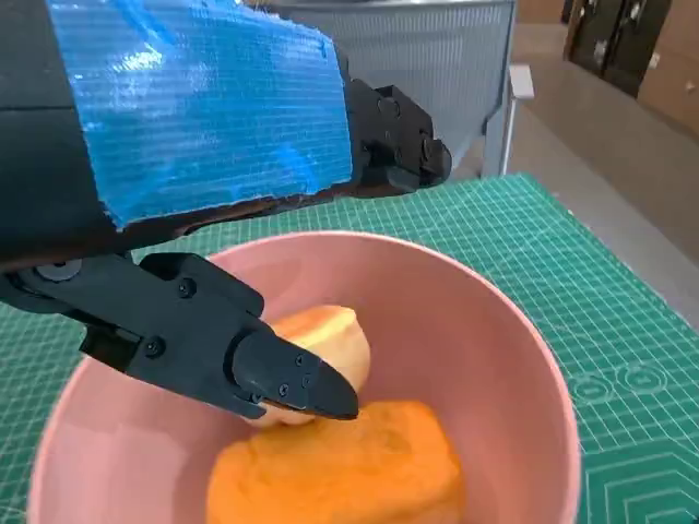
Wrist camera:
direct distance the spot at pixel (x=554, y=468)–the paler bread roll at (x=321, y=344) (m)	0.107
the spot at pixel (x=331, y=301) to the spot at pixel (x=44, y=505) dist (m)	0.157
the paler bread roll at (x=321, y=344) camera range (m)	0.204
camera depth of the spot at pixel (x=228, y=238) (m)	0.411
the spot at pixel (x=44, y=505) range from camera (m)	0.132
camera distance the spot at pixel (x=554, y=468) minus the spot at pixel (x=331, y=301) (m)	-0.099
